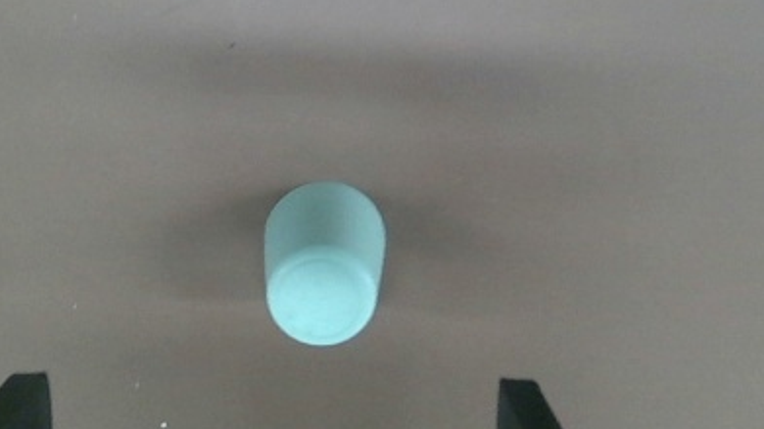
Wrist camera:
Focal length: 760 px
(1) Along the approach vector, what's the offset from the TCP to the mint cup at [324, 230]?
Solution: 9.3 inches
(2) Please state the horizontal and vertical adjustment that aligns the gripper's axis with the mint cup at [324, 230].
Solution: Right 0.3 inches, then down 1.0 inches
